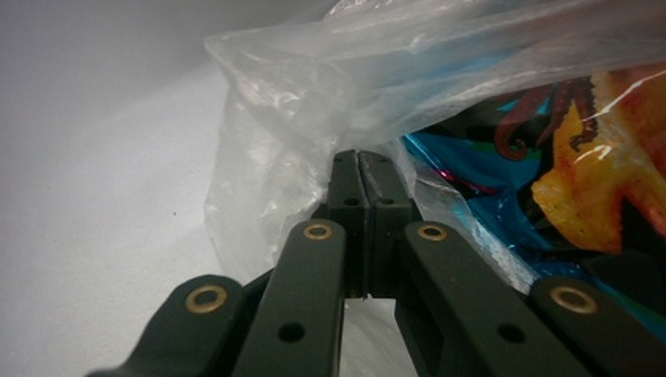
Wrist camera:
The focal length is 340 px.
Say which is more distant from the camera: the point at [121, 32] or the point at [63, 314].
The point at [121, 32].
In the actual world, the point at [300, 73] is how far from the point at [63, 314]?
~10.5 centimeters
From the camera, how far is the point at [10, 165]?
11.4 centimeters.
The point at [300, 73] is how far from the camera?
That's 11.2 centimeters.
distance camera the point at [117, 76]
About 12.6 centimeters.
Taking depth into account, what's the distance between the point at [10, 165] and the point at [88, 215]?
It's about 3.3 centimeters.
